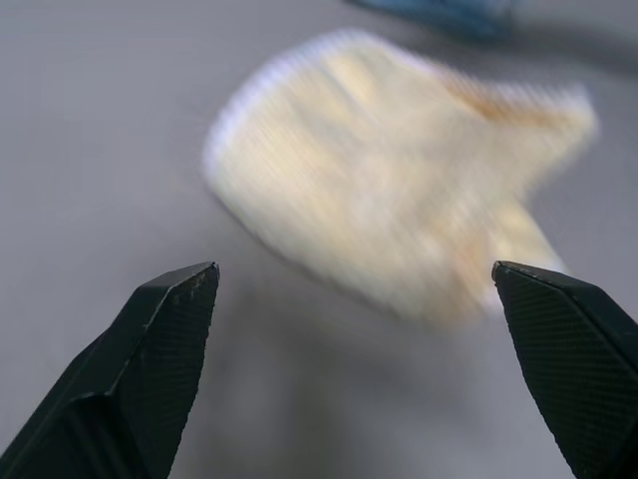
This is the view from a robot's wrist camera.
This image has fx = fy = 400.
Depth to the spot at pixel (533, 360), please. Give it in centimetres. 8.5 cm.
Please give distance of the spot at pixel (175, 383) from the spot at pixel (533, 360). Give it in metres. 0.075 m.
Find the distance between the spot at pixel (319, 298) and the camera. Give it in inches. 6.4 in.
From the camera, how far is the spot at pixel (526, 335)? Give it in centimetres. 8.9 cm.
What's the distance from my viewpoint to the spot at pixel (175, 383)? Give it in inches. 2.9 in.
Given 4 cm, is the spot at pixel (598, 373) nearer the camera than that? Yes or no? No.
